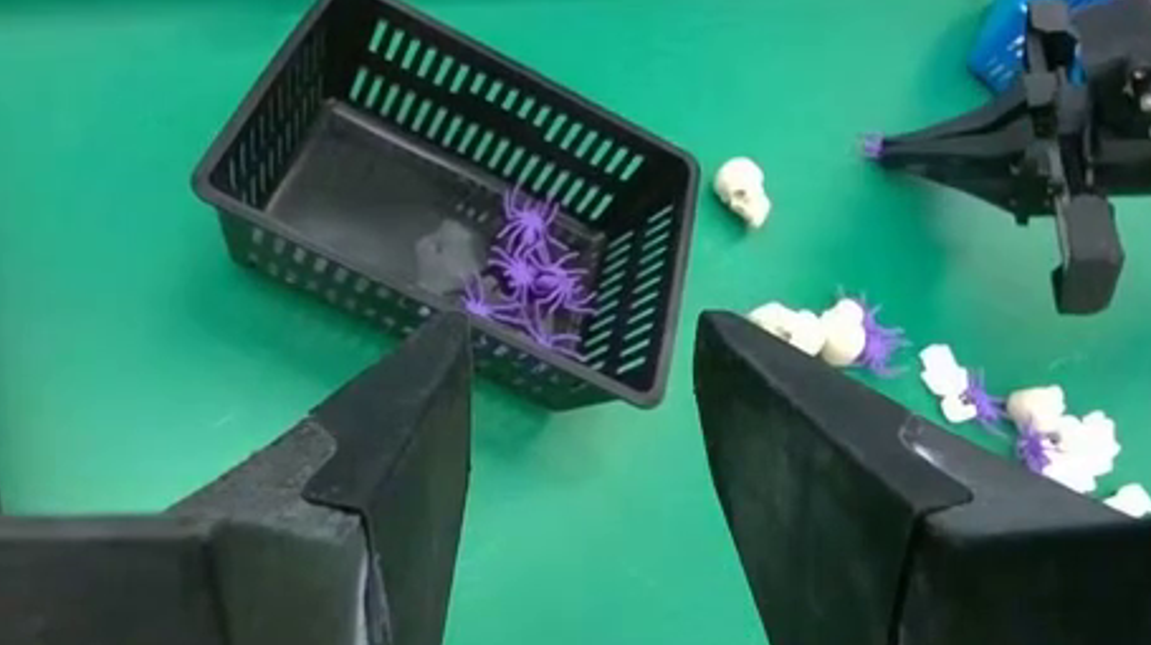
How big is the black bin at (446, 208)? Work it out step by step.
True span ≈ 16.0 cm
Opposite edges: (247, 96), (679, 312)
Span in the image = √((679 - 247)² + (312 - 96)²) = 483 px
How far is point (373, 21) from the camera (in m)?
0.31
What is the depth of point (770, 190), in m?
0.42
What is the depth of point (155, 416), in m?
0.25
